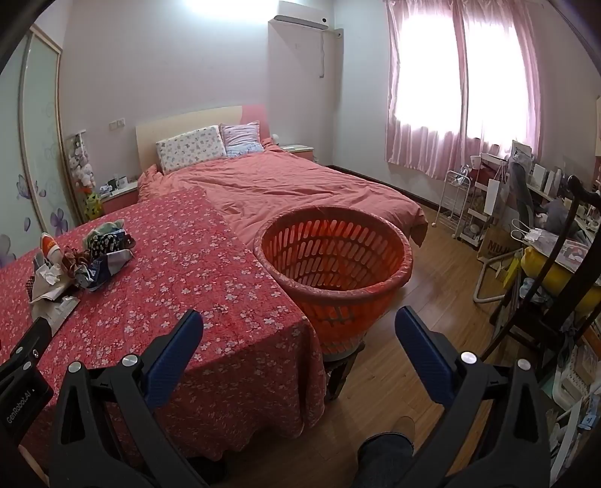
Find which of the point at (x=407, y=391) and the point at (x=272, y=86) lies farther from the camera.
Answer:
the point at (x=272, y=86)
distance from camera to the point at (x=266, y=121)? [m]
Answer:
2.4m
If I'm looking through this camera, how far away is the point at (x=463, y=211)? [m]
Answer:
1.6m
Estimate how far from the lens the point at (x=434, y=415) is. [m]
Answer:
0.6m
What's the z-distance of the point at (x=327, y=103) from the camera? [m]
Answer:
2.8m
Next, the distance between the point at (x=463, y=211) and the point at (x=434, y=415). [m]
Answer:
1.7m
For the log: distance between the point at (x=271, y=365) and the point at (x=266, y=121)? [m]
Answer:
2.7m
